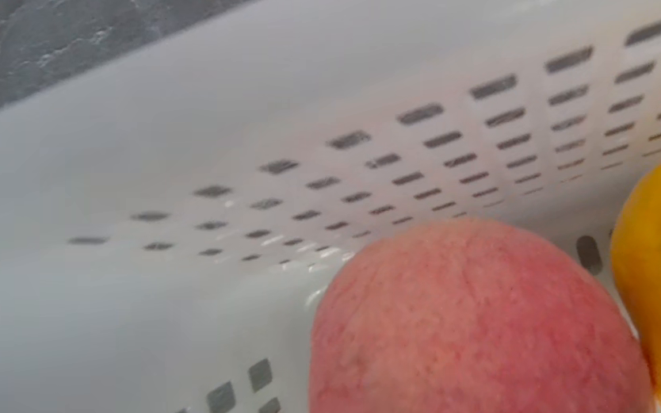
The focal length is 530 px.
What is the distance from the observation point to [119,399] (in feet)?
0.411

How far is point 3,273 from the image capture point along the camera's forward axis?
96mm

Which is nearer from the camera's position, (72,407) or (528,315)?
(528,315)

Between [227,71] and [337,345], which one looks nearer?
[227,71]

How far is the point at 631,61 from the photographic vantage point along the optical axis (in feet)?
0.213

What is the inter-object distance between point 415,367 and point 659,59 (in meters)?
0.058

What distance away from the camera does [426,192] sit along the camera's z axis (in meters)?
0.110

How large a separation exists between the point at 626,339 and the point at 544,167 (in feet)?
0.120

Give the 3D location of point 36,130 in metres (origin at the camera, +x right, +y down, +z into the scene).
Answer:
(-0.034, -0.009, 0.074)

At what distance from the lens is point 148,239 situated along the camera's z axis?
10.3cm

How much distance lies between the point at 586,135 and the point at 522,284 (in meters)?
0.030

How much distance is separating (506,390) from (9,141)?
0.249 feet

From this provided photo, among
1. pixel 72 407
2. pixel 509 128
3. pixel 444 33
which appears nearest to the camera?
pixel 444 33

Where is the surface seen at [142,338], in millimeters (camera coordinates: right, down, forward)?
(-38, 25, 128)

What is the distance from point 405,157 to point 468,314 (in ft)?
0.088

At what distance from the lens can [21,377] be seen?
110 millimetres

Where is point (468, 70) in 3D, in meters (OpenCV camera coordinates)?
(0.017, -0.015, 0.061)

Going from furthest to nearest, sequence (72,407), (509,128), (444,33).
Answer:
1. (72,407)
2. (509,128)
3. (444,33)

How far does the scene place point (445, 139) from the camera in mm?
83

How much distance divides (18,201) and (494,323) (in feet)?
0.228

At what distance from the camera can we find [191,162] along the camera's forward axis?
0.238ft

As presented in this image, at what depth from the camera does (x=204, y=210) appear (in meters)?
0.093

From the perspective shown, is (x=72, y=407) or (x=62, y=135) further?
(x=72, y=407)
